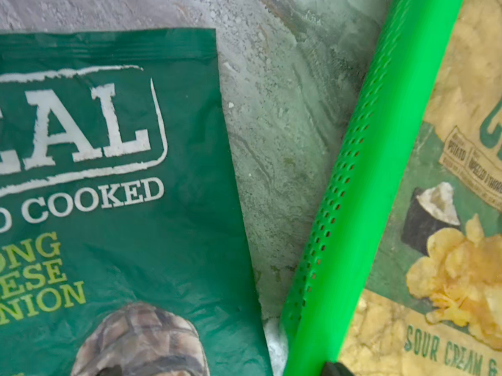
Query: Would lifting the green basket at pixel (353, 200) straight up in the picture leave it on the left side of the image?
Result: No.
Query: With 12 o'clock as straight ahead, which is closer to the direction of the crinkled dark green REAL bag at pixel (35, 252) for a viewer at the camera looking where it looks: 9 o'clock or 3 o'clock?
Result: 9 o'clock.
